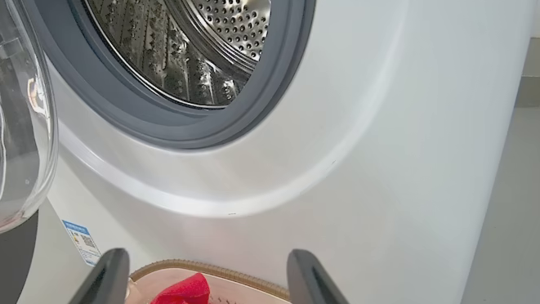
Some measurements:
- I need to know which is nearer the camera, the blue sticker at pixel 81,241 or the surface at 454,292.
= surface at 454,292
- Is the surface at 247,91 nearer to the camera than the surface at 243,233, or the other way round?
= surface at 247,91
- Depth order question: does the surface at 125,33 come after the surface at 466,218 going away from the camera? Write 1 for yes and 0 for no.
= 1
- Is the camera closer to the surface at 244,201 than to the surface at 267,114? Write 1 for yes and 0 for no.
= 0
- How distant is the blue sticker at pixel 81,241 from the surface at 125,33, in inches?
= 15
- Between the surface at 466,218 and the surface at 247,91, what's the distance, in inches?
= 8
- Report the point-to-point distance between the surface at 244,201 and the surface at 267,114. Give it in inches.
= 4
